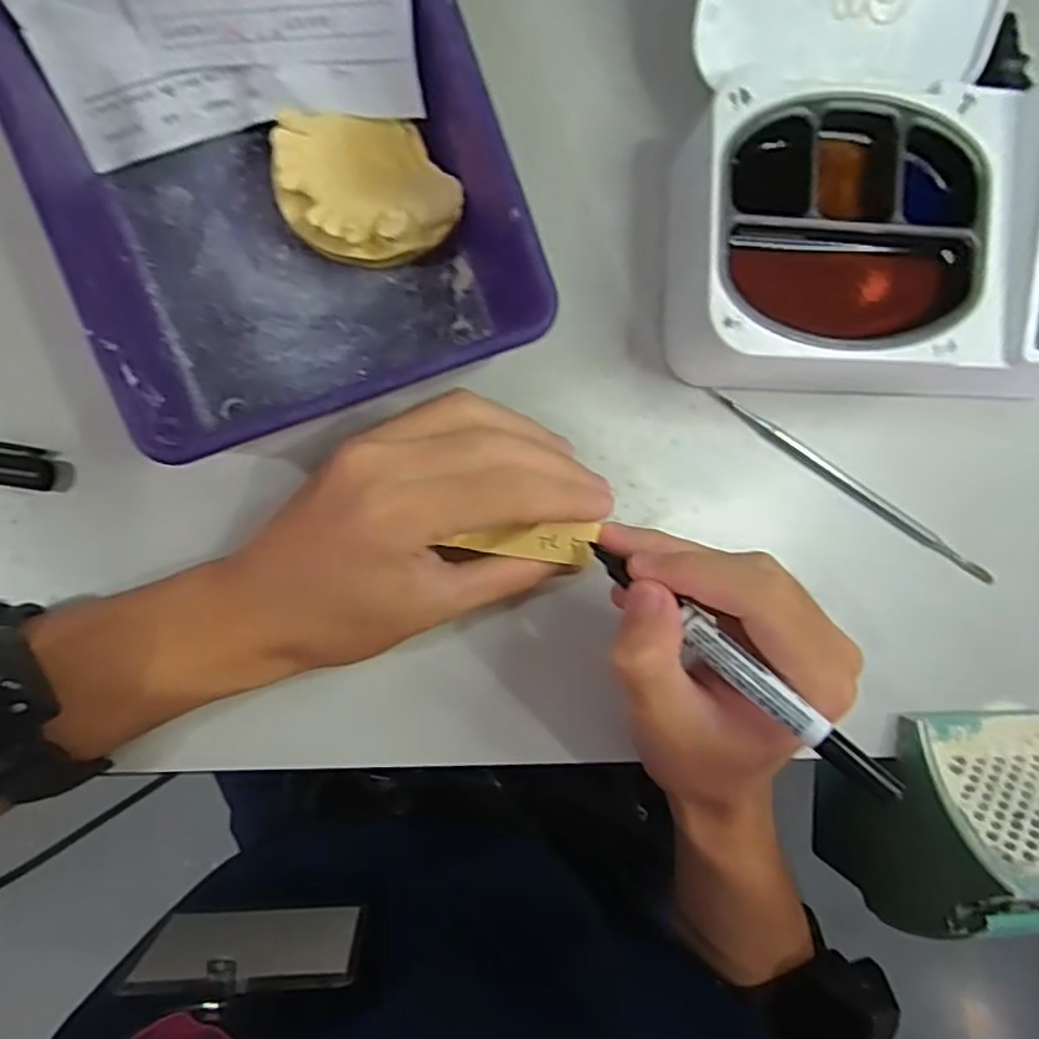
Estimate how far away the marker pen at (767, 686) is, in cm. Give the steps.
Opposite edges: (595, 543), (879, 794)
Physical size across the view ≈ 13.0 cm
Apparent size = √((879 − 595)² + (794 − 543)²) = 379 px
Focal length ≈ 730 px
Depth = focal length × physical size / apparent size = 730 × 13.0 / 379 = 25.0 cm
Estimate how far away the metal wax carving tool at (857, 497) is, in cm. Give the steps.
Opposite edges: (714, 395), (992, 584)
Physical size across the view ≈ 15.8 cm
Apparent size = √((992 − 714)² + (584 − 395)²) = 336 px
Depth = focal length × physical size / apparent size = 730 × 15.8 / 336 = 34.3 cm
